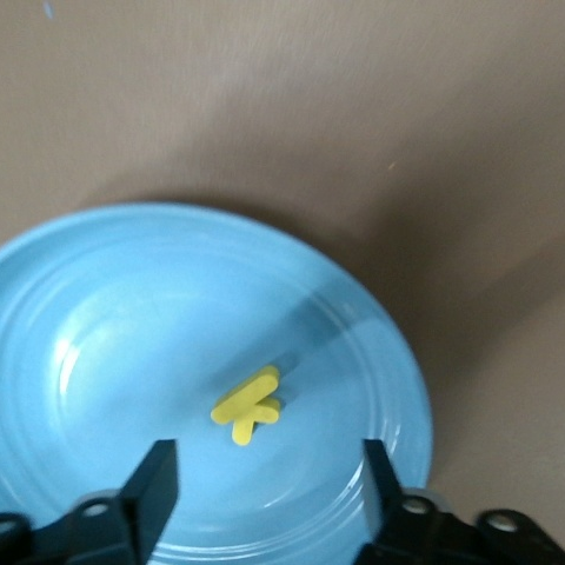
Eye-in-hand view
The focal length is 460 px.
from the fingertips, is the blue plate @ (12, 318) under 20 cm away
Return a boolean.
True
